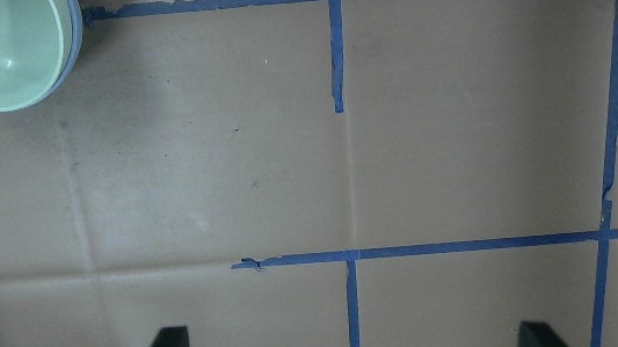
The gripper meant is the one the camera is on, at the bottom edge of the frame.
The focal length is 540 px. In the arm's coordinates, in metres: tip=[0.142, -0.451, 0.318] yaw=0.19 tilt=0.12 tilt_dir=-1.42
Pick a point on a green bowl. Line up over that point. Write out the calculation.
Green bowl: pixel (2, 4)
Going straight down, the gripper lands at: (327, 133)
Gap right in the image ≈ -0.261 m
Gap up in the image ≈ 0.114 m
Image right, in the arm's axes = (cos(yaw), sin(yaw)) = (cos(0.19), sin(0.19)) = (0.982, 0.189)
Image up, in the arm's axes = (-sin(yaw), cos(yaw)) = (-0.189, 0.982)
Move = gap right × image right + gap up × image up = -0.261 × (0.982, 0.189) + 0.114 × (-0.189, 0.982) = (-0.278, 0.063) m
Target = tip + move = (0.142, -0.451) + (-0.278, 0.063) = (-0.136, -0.388) m
Distance to move = √((-0.278)² + 0.063²) = 0.285 m
Lined up before moving (within 0.02 m)? 0.285 ≥ 0.02, so no
